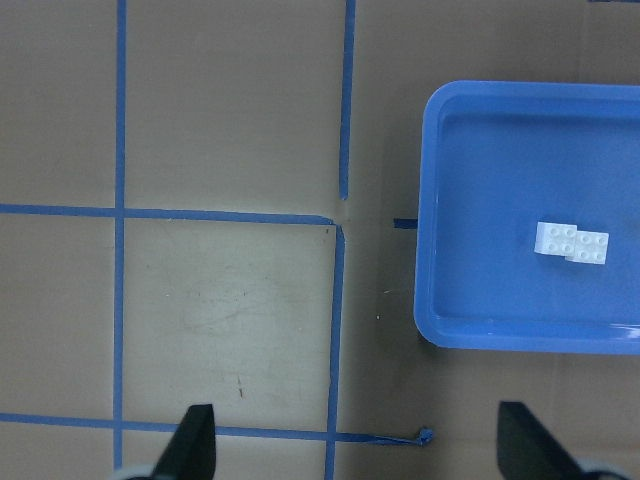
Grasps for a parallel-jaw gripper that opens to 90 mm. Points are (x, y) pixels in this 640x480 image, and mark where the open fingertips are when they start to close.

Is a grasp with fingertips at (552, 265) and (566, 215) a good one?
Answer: Yes

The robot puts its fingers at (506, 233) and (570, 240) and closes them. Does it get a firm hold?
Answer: No

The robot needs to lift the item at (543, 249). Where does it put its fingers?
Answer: [[562, 268], [572, 215]]

